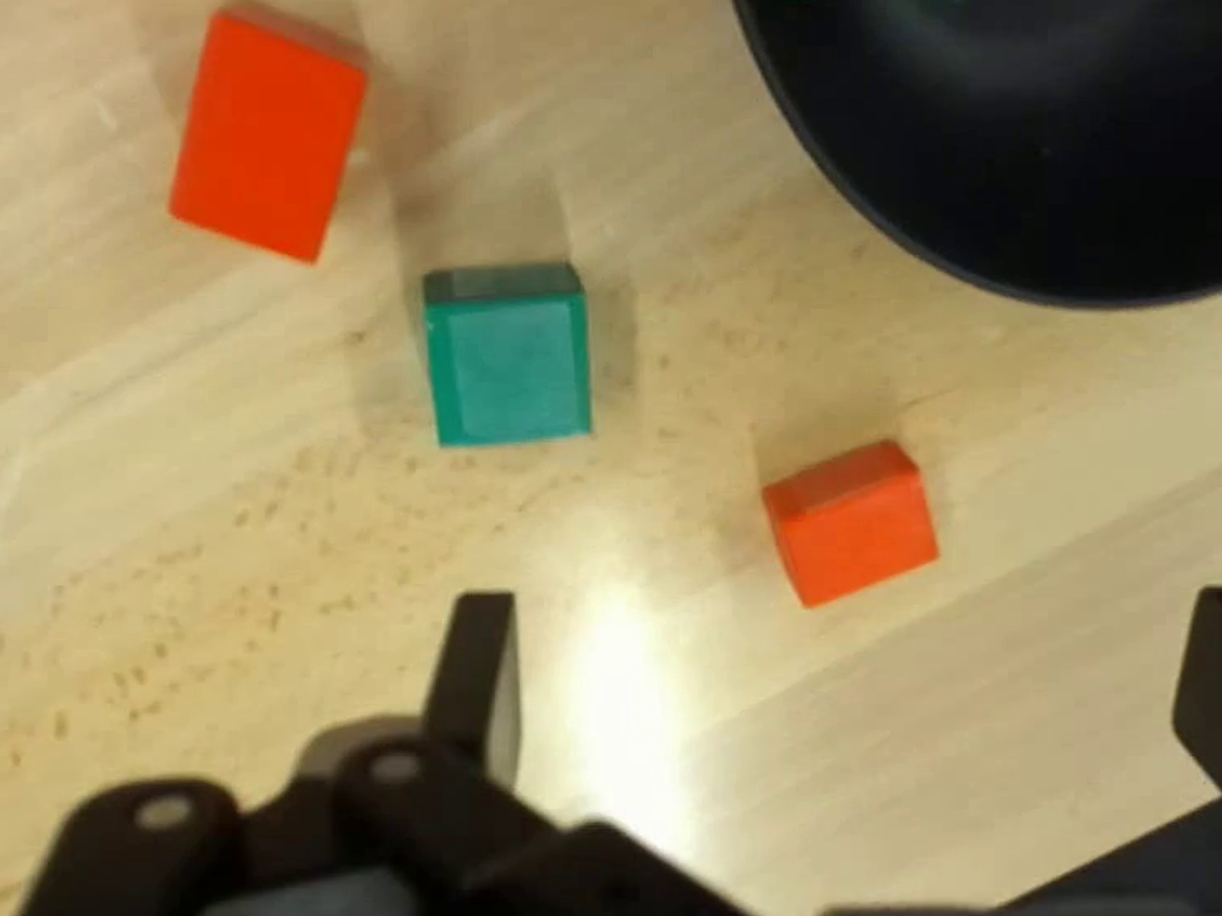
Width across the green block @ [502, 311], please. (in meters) 0.033 m
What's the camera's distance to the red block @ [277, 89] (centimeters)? 21.0 cm
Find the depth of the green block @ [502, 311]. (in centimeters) 24.9 cm
